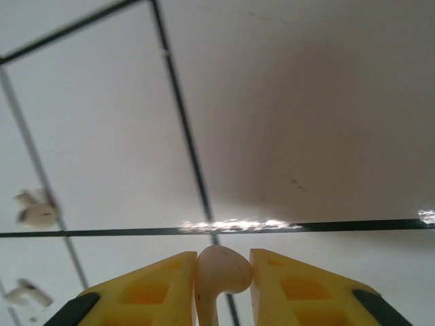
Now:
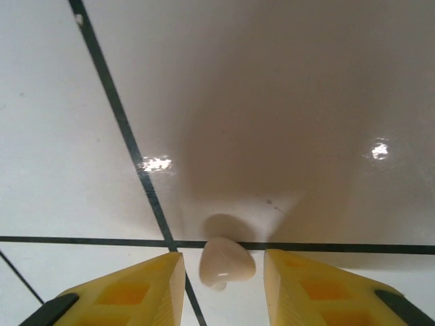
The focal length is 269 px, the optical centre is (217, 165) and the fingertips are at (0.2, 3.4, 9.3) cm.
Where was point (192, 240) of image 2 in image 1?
[231, 226]
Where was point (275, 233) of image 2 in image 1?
[299, 214]
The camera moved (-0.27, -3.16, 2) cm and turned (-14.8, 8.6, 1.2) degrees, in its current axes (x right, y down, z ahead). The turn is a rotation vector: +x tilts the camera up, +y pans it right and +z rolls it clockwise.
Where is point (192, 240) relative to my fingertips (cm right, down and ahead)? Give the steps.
In image 1: (231, 226)
Lens distortion: small
Corrected for the turn = (231, 226) rotated by (14.8, -8.6, -1.2) degrees = (191, 156)
Parallax in y = 156 - 240 = -84 px
Pixels from centre = 156 - 165 = -9 px
Depth = (focal length * move down - pixels from centre * move ahead) / parallax = (269 * (-3.16) - (-9) * 2) / (-84) = (-850.04 - (-18)) / (-84) = -832.04 / (-84) = 9.9 cm
Right of the camera = (x - centre x) * depth / focal length = (192 - 217) * 9.9 / 269 = -0.9 cm
Down from the camera = (y - centre y) * depth / focal length = (240 - 165) * 9.9 / 269 = 2.8 cm
Offset = (right, down, depth) - fingertips = (-0.9, 2.8, 9.9) - (0.2, 3.4, 9.3) = (-1.1, -0.6, 0.6) cm
Would the fingertips close on that exact spot? maybe
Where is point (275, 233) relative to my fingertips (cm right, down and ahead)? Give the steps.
In image 1: (299, 214)
Lens distortion: small
Corrected for the turn = (299, 214) rotated by (14.8, -8.6, -1.2) degrees = (256, 142)
Parallax in y = 142 - 233 = -91 px
Pixels from centre = 142 - 165 = -23 px
Depth = (focal length * move down - pixels from centre * move ahead) / parallax = (269 * (-3.16) - (-23) * 2) / (-91) = (-850.04 - (-46)) / (-91) = -804.04 / (-91) = 8.8 cm
Right of the camera = (x - centre x) * depth / focal length = (275 - 217) * 8.8 / 269 = 1.9 cm
Down from the camera = (y - centre y) * depth / focal length = (233 - 165) * 8.8 / 269 = 2.2 cm
Offset = (right, down, depth) - fingertips = (1.9, 2.2, 8.8) - (0.2, 3.4, 9.3) = (1.7, -1.2, -0.5) cm
Would the fingertips close on that exact spot? maybe
